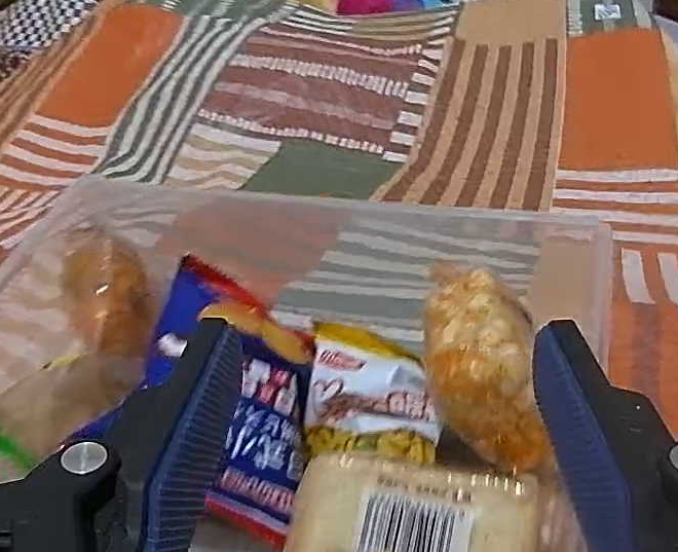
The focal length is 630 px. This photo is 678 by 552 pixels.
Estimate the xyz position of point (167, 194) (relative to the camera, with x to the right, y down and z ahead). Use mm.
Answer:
(-77, -35, 279)

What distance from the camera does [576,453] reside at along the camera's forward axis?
9.3 centimetres

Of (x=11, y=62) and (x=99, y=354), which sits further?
(x=11, y=62)

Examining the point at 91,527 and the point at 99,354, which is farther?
the point at 99,354

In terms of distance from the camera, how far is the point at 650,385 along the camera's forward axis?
0.755 ft

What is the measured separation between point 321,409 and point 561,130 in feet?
1.181

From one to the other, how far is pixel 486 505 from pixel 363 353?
80mm

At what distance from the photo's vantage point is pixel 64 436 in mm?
218

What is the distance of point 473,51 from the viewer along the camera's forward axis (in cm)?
57.6

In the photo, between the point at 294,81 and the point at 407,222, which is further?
the point at 294,81

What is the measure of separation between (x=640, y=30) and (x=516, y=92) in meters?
0.137

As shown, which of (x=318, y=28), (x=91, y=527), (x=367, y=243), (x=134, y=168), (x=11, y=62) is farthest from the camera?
(x=11, y=62)

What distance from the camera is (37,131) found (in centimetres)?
59.5

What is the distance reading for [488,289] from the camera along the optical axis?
217 mm

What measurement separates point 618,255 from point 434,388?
22.5cm

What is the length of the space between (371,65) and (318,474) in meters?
0.460

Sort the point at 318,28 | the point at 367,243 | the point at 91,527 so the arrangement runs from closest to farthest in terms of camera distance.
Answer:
the point at 91,527 → the point at 367,243 → the point at 318,28

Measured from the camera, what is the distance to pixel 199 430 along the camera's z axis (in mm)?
98

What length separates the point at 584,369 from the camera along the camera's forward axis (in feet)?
0.332

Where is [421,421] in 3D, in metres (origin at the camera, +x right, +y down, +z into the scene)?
(0.028, 0.052, 0.219)

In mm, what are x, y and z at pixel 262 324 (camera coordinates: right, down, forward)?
(-28, 18, 235)

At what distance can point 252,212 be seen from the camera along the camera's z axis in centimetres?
26.6

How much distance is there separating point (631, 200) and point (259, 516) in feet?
1.109
